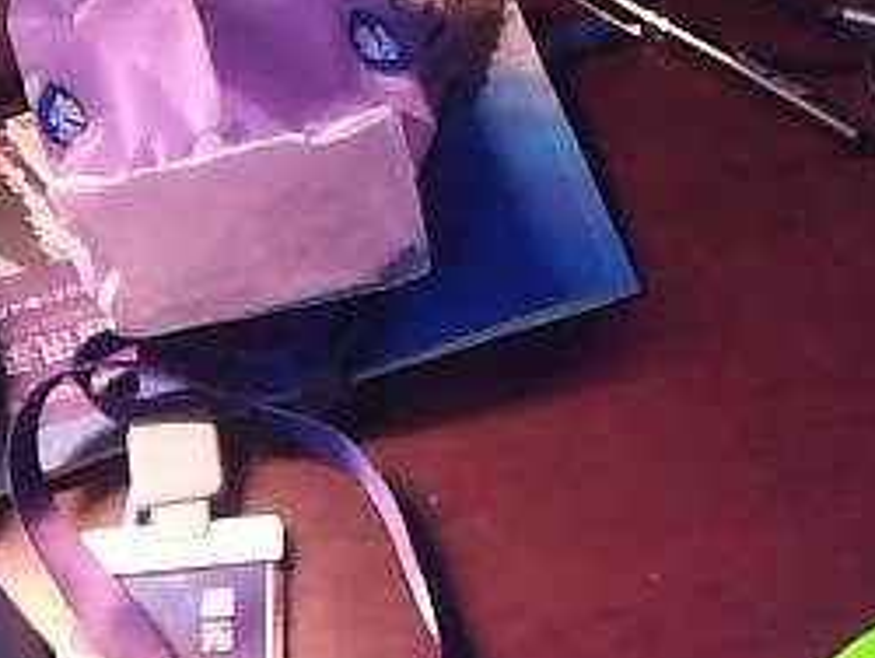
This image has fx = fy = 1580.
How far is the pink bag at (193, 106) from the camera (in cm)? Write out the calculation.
Real size ≈ 11.5 cm
Opposite edges: (47, 143), (414, 53)
Size in pixels = √((414 − 47)² + (143 − 53)²) = 378 px
Depth = focal length × real size ÷ size in pixels = 1580 × 11.5 ÷ 378 = 48.1 cm
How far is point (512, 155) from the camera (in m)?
0.53
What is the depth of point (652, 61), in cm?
56.1
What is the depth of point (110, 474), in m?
0.48
